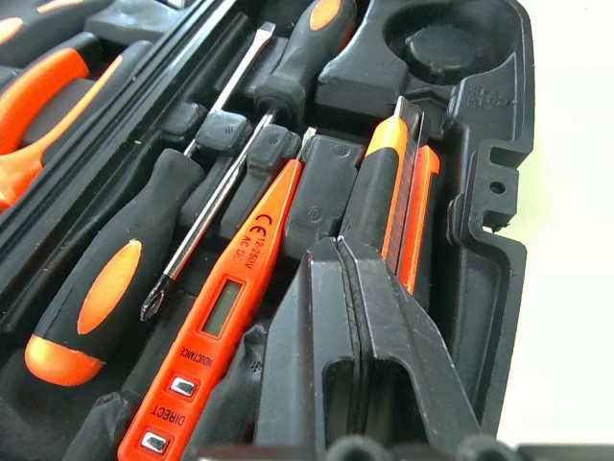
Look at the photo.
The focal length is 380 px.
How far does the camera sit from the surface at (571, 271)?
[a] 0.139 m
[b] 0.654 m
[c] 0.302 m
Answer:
a
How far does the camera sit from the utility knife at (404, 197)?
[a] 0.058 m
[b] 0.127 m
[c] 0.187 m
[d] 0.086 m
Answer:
b
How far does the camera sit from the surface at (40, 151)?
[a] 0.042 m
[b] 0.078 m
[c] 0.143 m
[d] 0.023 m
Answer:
c
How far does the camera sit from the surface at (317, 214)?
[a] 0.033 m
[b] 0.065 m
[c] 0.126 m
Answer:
c
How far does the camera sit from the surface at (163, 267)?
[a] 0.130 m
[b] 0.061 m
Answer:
a
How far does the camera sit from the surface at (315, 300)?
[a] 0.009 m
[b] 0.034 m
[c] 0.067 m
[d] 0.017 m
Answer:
c
